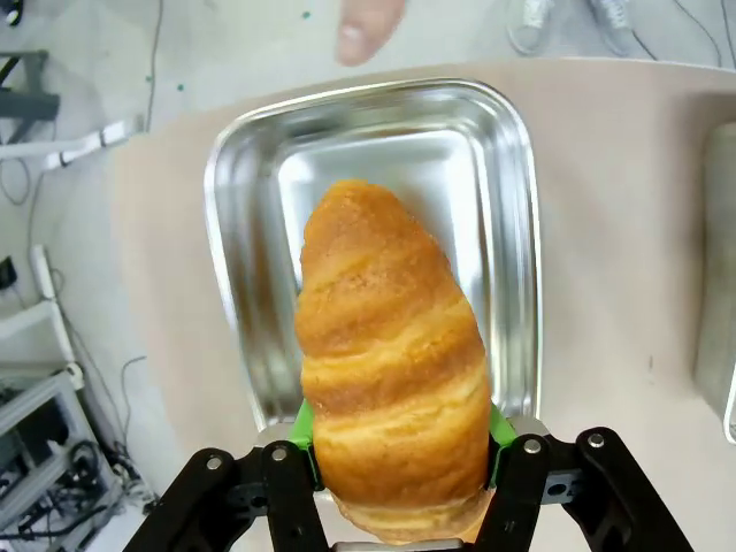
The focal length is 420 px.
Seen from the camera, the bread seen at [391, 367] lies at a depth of 9.6 centimetres.
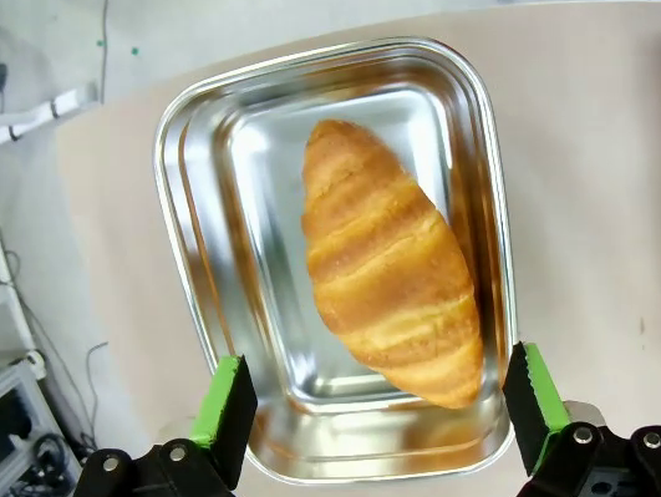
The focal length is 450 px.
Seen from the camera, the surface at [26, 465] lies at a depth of 120.6 centimetres.
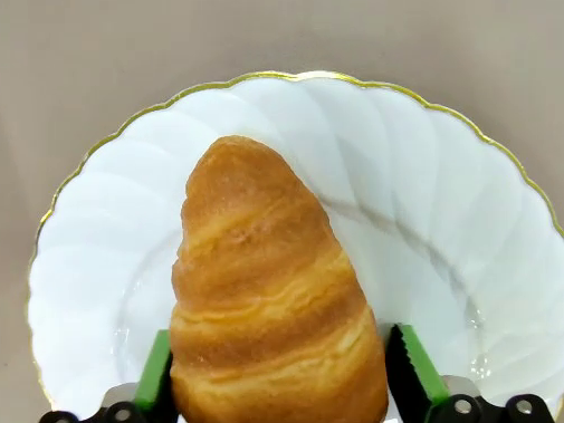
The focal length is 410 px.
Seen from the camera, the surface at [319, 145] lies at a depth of 12.0 centimetres.
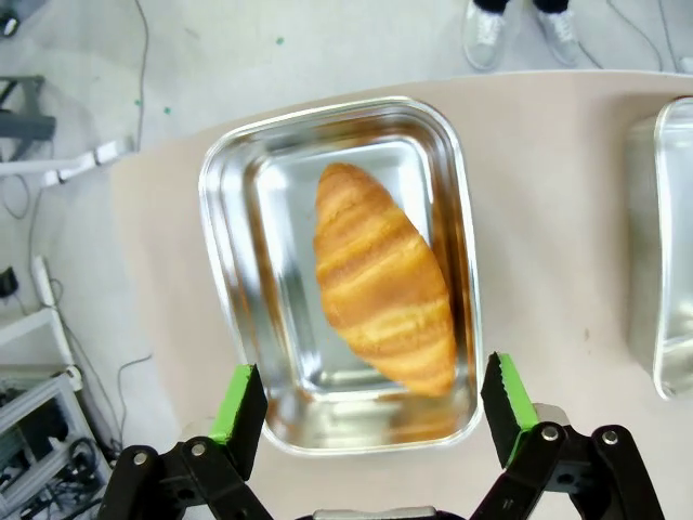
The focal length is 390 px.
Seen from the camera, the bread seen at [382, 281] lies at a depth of 19.4 centimetres.
